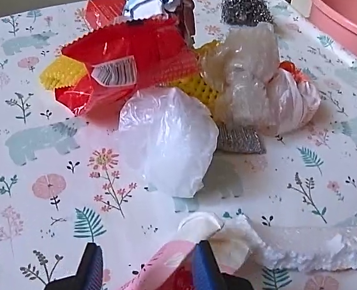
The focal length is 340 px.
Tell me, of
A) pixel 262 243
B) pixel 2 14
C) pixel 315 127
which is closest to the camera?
pixel 262 243

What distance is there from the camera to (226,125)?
257 millimetres

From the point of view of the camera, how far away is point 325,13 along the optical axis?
437mm

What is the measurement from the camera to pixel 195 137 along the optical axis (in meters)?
0.185

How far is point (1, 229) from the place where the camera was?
182 millimetres

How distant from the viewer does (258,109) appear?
24.1 cm

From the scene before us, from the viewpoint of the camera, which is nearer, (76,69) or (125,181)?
(125,181)

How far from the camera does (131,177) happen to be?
0.225 metres

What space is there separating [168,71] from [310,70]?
0.782 ft

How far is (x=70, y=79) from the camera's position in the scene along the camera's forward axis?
267mm

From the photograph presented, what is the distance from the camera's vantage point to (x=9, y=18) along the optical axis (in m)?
0.368

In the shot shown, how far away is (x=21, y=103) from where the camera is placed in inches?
10.64

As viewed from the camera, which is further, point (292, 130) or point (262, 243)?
point (292, 130)

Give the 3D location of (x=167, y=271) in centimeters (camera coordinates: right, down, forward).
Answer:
(-0.4, 5.2, 13.4)

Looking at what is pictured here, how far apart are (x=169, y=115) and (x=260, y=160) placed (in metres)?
0.096

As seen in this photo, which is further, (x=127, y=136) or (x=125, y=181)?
(x=125, y=181)

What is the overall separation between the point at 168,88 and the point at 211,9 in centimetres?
30.8

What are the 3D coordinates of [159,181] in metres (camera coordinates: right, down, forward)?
(-0.011, 0.022, 0.199)

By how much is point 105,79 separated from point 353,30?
0.383 metres

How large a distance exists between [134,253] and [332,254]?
11.4 centimetres

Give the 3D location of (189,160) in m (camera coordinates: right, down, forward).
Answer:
(0.006, 0.008, 0.186)

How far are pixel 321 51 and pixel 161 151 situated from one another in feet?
1.068

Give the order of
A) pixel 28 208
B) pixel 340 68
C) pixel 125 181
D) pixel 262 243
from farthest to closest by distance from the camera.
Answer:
pixel 340 68 > pixel 125 181 > pixel 28 208 > pixel 262 243
